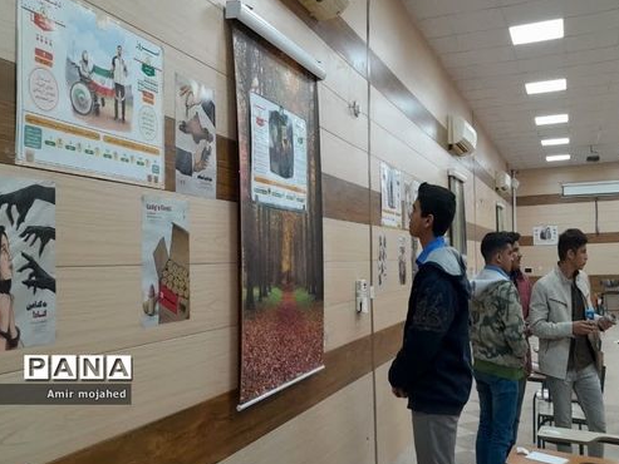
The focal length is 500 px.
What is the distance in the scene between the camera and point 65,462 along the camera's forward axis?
4.04 ft

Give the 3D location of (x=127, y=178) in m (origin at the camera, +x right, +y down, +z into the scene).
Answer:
(-0.51, -0.15, 1.44)

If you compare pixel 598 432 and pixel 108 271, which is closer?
pixel 108 271

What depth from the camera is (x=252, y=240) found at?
6.50 ft

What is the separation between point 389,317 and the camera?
377 centimetres

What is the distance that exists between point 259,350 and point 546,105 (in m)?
6.90

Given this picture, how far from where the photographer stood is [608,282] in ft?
38.8

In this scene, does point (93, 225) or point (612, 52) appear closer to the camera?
point (93, 225)

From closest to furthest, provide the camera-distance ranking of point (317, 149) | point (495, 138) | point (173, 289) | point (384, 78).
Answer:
point (173, 289) → point (317, 149) → point (384, 78) → point (495, 138)

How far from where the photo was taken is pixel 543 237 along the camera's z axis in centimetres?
1295

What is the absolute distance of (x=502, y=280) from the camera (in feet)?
9.27

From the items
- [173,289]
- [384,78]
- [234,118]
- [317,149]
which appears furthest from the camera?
[384,78]

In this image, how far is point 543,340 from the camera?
310 centimetres

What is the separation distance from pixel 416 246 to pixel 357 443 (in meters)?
1.88

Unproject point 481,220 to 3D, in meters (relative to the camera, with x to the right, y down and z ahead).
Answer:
(2.79, -0.19, 8.02)

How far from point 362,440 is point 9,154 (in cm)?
268

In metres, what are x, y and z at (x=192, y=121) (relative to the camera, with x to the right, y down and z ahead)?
(-0.40, -0.38, 1.73)

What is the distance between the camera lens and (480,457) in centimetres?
291

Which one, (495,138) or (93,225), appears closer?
(93,225)

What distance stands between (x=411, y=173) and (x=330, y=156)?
5.71ft

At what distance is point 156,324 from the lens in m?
1.53

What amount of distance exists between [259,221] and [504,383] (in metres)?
1.73

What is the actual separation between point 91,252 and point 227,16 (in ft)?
3.59
